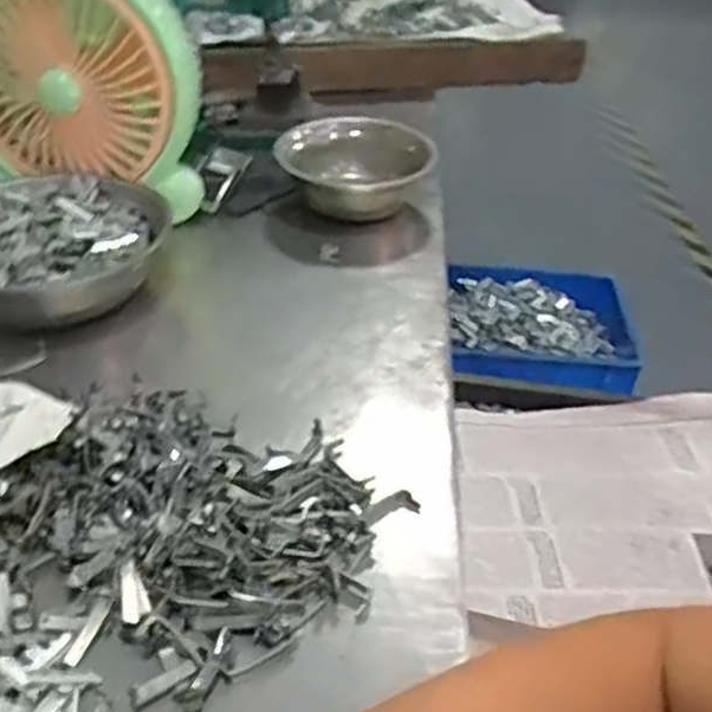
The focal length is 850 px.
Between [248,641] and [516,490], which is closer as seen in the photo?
[248,641]

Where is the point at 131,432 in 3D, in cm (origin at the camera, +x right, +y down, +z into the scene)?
(-13.5, 4.6, 50.6)

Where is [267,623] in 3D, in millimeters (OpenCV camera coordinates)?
(-44, 135, 423)

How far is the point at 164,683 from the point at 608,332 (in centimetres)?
152.5

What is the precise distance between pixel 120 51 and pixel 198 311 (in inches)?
8.58

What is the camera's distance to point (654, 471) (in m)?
0.816

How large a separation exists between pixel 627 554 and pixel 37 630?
1.670ft

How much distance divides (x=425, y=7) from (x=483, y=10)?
7.8 centimetres

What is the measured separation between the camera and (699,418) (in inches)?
33.67

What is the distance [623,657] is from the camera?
0.358m

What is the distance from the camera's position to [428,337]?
25.38 inches

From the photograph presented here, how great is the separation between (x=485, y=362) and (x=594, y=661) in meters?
1.315

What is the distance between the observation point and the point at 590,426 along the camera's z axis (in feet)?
2.814

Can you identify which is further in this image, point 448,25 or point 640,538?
point 448,25

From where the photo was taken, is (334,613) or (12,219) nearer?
(334,613)

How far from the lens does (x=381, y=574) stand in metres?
0.455

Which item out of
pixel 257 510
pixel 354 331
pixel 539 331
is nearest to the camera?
pixel 257 510

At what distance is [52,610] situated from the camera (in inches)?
16.74

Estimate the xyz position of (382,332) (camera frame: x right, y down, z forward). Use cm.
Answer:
(2.0, -1.7, 64.5)

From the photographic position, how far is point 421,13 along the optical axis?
1166 mm

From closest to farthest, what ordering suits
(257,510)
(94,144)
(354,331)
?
(257,510) < (354,331) < (94,144)

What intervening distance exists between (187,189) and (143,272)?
0.379ft

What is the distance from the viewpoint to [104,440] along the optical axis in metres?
0.500
